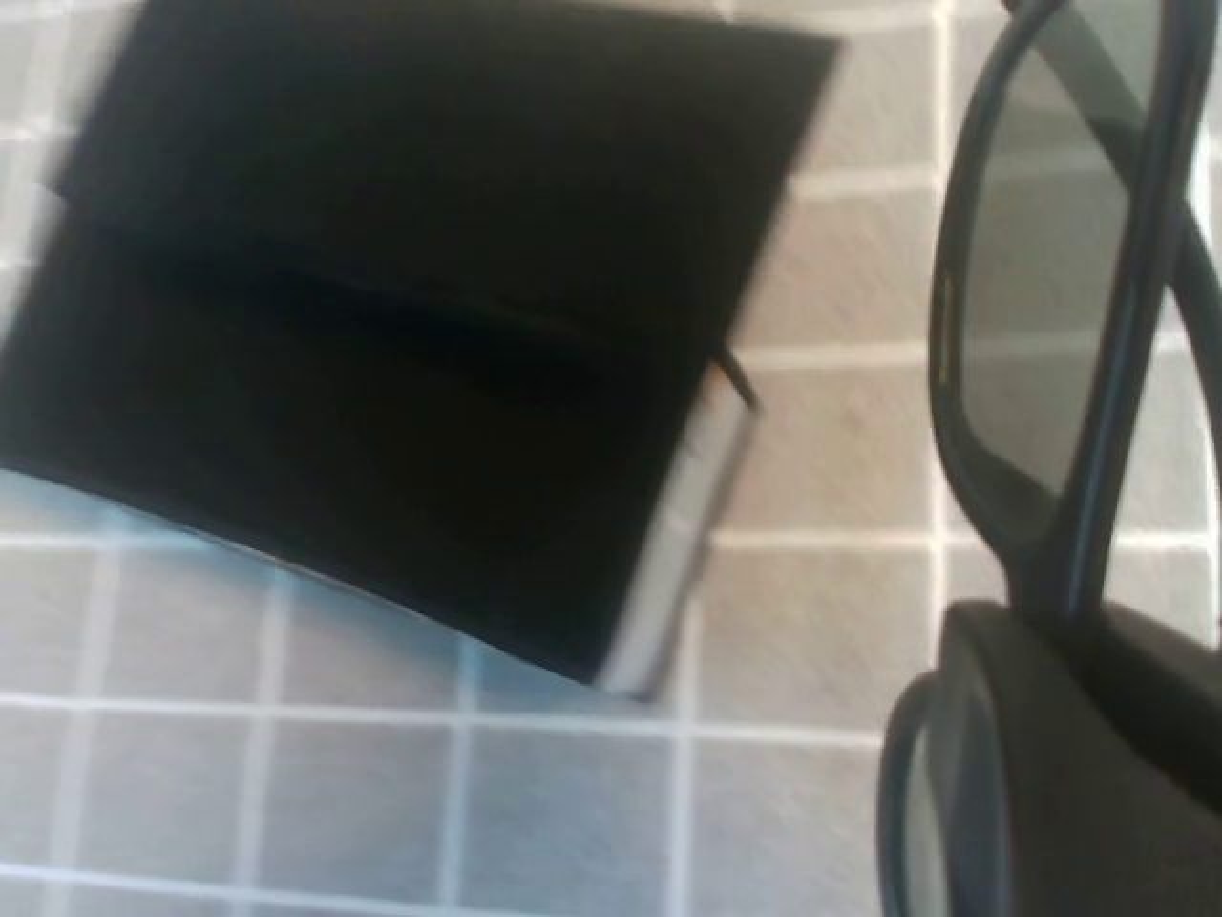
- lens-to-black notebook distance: 228 mm.
